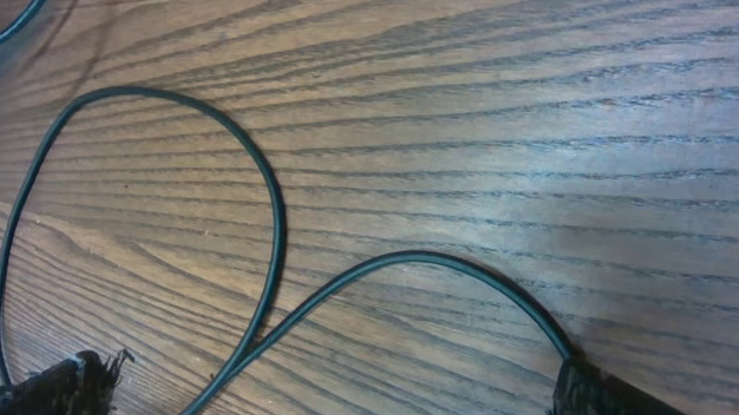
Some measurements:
If you stretched a string from pixel (519,316) straight to pixel (367,47), how long would it be? Use mm. A rough figure will do. Write numbers in words.

one hundred seven millimetres

What depth would a depth sensor at the camera report for pixel (300,219)? Use mm. A rough figure will do. Write numbers in words.

one hundred seventy-five millimetres

Tell me: pixel (169,332) or pixel (367,47), which is nearer the camera?

pixel (367,47)

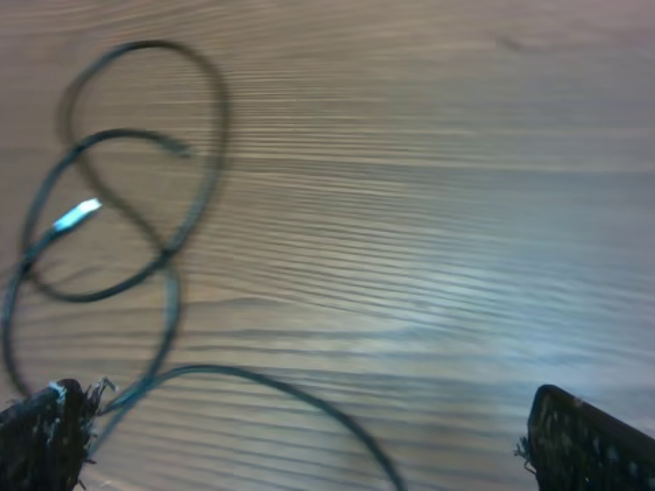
If you stretched a string from pixel (179,308) straight to pixel (616,452), how long would it be? Use mm. A rough figure will do. Write numbers in words.

two hundred fifty millimetres

What depth would a depth sensor at the camera report for pixel (481,86)? Use mm. A rough figure will do. Write numbers in words.

two hundred sixty-nine millimetres

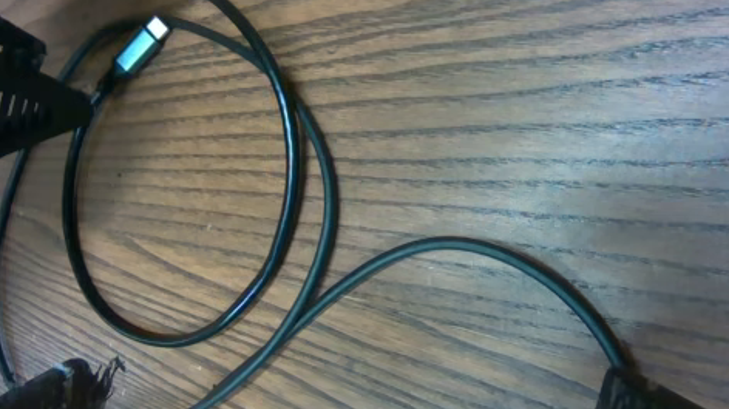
If you stretched a string from pixel (620,213) straight to pixel (589,54), how long would it be? Use mm. A rough figure will do. Write numbers in words.

forty-four millimetres

What depth would a depth sensor at the camera report for pixel (264,73)? Use mm. A rough figure will do. Write numbers in words.

one hundred eighty-nine millimetres

